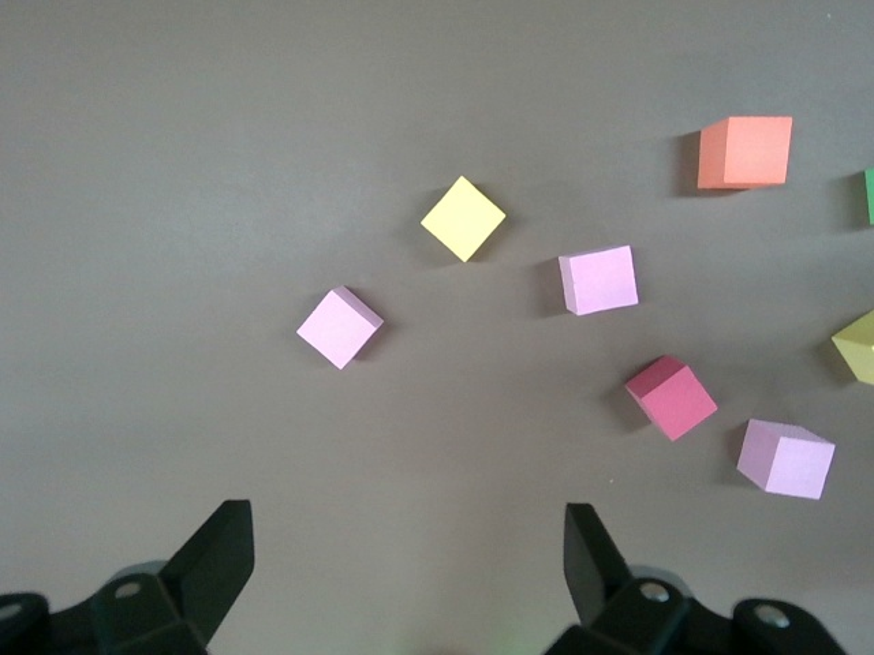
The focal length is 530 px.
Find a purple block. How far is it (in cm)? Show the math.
Location: (598, 280)
Edge pixels: (594, 252), (603, 308)
Size in the image = √((603 - 594)² + (308 - 252)²) = 57 px
Real size ≈ 5.8 cm
Depth = focal length × real size / size in the image = 530 × 5.8 / 57 = 53.9 cm
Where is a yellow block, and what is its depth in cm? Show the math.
Location: (466, 217)
Edge pixels: (443, 242), (483, 195)
Size in the image = √((483 - 443)² + (242 - 195)²) = 62 px
Real size ≈ 6.1 cm
Depth = focal length × real size / size in the image = 530 × 6.1 / 62 = 52.1 cm
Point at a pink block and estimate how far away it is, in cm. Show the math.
Location: (342, 324)
Edge pixels: (319, 350), (360, 302)
Size in the image = √((360 - 319)² + (350 - 302)²) = 63 px
Real size ≈ 6.6 cm
Depth = focal length × real size / size in the image = 530 × 6.6 / 63 = 55.5 cm
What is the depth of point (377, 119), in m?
0.573
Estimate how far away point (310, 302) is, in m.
0.608
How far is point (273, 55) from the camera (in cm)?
56.5
